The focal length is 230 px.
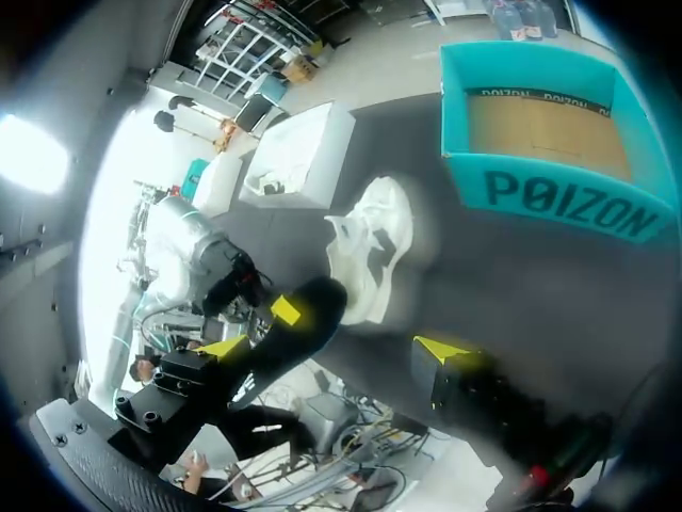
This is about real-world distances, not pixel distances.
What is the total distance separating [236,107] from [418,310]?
5151 millimetres

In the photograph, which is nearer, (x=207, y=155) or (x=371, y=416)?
(x=371, y=416)

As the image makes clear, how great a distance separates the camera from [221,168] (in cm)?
101.1

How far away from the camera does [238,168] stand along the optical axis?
3.559 feet

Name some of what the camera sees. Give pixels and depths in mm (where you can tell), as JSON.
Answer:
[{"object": "shoebox", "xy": [553, 208]}, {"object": "shoe", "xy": [368, 251], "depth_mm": 362}]

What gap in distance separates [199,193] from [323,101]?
1.86 m

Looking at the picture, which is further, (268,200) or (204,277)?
(268,200)

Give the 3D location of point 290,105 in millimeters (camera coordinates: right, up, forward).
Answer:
(-627, 2184, 2656)

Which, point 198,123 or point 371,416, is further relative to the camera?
point 198,123

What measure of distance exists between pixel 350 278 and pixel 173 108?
16.442 feet

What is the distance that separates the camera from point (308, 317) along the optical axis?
30.9cm

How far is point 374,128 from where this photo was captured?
0.52m

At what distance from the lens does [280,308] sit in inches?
11.99

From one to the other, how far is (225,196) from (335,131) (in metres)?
0.78

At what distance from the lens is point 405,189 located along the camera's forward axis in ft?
1.41

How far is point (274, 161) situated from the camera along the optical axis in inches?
29.15

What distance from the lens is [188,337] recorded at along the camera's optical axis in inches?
79.26

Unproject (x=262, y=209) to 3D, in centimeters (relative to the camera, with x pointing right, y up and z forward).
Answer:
(-26.7, 17.8, 80.0)
